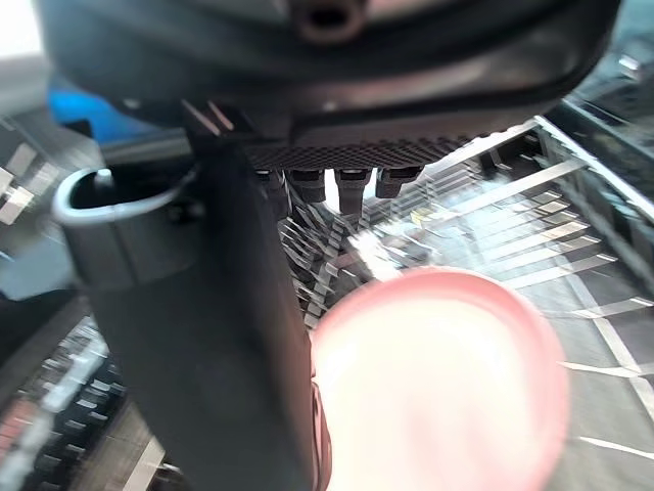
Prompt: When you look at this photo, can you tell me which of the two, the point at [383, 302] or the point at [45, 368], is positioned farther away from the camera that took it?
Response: The point at [383, 302].

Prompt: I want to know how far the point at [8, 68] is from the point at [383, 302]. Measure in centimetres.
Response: 34.0 cm.

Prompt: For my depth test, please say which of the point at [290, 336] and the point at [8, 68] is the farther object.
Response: The point at [8, 68].

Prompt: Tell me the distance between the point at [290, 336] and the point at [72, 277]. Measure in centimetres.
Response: 20.9 cm.

